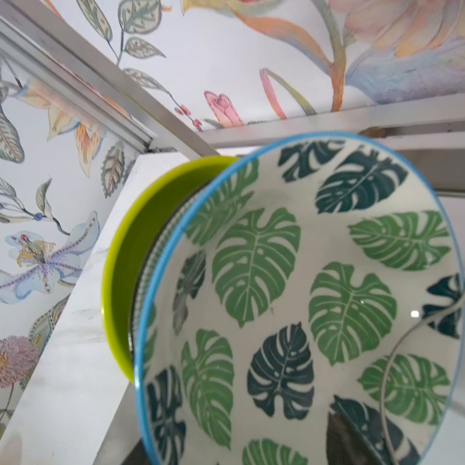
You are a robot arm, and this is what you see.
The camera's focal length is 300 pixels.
- Is the right half of the image free of the part of the green-leaf bowl at (309,258)?
[a] no [b] yes
- a
- If I flick the green-leaf bowl at (309,258) sideways toward whichever left-or-right border of the image is closest, does it go right or left?
[a] left [b] right
- b
